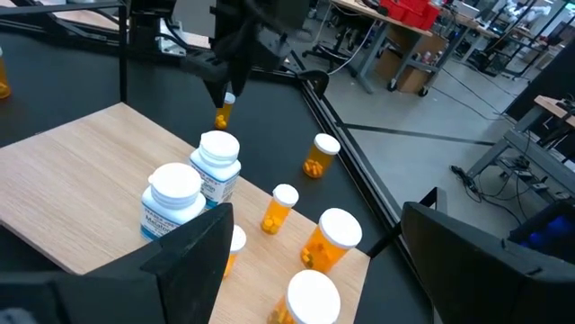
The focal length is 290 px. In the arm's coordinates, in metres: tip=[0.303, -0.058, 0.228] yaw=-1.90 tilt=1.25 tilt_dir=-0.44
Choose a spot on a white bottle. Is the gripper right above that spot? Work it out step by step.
White bottle: at (172, 198)
Spot straight below the gripper: below the image
Offset right in the image ≈ -0.071 m
Offset up in the image ≈ 0.089 m
Image right, in the arm's axes = (cos(yaw), sin(yaw)) = (cos(-1.90), sin(-1.90)) = (-0.323, -0.946)
Image up, in the arm's axes = (-sin(yaw), cos(yaw)) = (0.946, -0.323)
Move = offset right × image right + offset up × image up = -0.071 × (-0.323, -0.946) + 0.089 × (0.946, -0.323) = (0.107, 0.038) m
Target = tip + move = (0.303, -0.058) + (0.107, 0.038) = (0.410, -0.020) m
Distance to move = √(0.107² + 0.038²) = 0.114 m
Lined up (within 0.02 m)? 0.114 ≥ 0.02, so no
